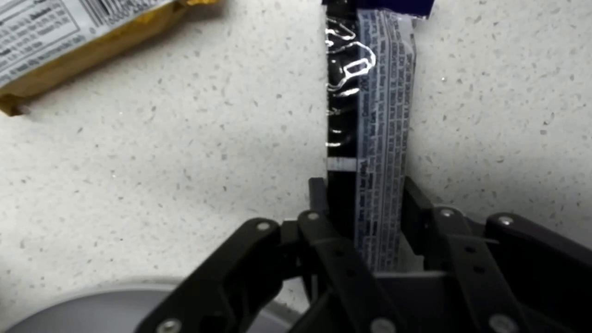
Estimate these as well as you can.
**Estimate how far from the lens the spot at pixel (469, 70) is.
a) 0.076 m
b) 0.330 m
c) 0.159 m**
c

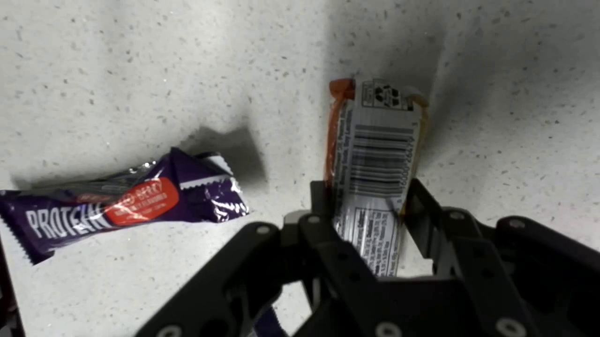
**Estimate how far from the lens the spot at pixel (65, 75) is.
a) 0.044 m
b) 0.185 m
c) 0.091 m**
b

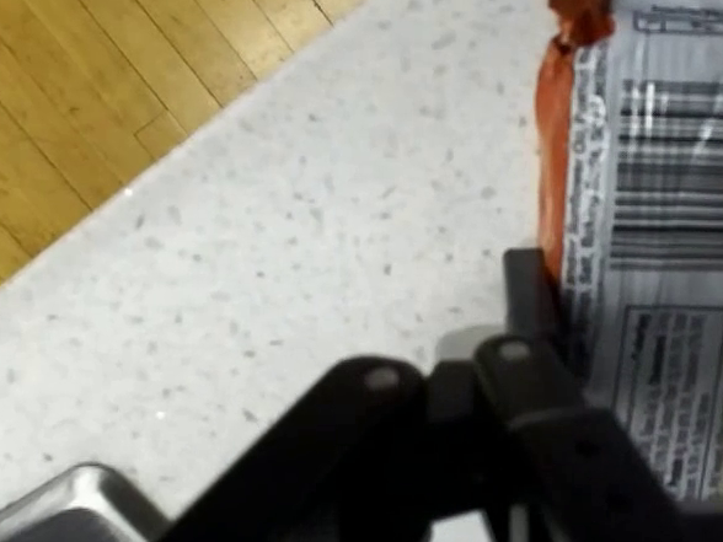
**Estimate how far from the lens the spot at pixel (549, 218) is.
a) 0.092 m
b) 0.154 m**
b

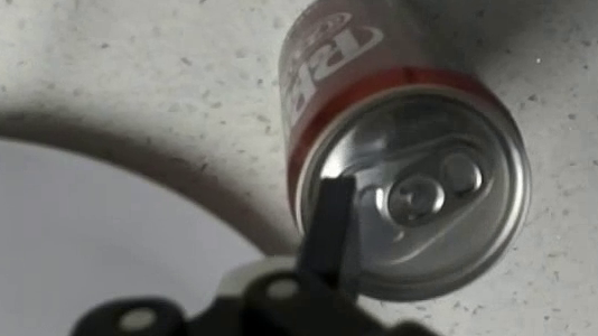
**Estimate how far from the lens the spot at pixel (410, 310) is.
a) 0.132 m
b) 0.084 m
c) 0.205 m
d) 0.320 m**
d

